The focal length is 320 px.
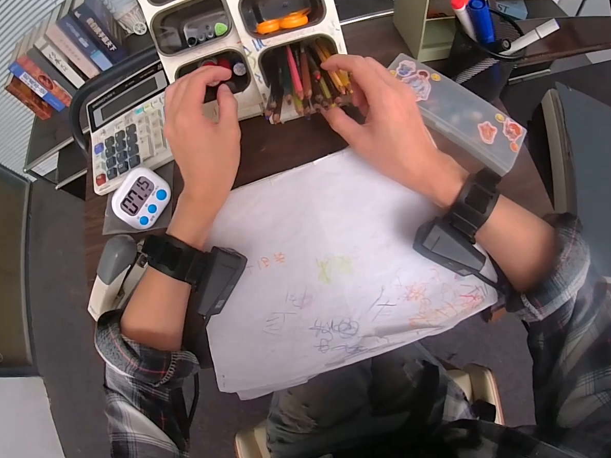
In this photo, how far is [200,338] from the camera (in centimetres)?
30.2

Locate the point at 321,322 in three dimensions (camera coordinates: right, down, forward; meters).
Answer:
(0.015, 0.089, 0.291)

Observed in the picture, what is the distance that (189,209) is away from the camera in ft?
0.93

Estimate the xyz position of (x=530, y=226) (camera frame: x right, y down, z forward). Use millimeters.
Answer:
(209, 3, 239)

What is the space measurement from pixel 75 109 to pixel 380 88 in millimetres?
438

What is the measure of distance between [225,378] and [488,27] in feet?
1.46

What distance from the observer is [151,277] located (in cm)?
27.4

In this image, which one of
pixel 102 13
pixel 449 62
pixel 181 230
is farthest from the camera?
pixel 102 13

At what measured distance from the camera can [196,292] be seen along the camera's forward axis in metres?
0.29

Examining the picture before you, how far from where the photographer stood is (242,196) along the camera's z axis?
32.7 cm

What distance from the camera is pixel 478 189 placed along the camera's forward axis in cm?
24.5

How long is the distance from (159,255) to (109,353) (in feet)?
0.36

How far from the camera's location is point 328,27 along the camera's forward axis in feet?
0.88

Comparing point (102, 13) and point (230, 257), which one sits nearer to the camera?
point (230, 257)

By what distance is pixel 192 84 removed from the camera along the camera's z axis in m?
0.26

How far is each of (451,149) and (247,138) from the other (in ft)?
0.76

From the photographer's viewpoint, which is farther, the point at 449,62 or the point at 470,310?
the point at 449,62

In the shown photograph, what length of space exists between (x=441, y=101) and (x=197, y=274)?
32.9cm

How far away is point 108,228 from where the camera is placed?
1.151ft

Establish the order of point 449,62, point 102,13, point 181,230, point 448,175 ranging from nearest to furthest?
point 448,175 → point 181,230 → point 449,62 → point 102,13

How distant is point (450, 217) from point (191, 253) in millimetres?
242

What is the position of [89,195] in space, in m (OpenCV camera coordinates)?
(-0.301, -0.040, 0.368)

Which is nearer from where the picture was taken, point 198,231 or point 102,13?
point 198,231
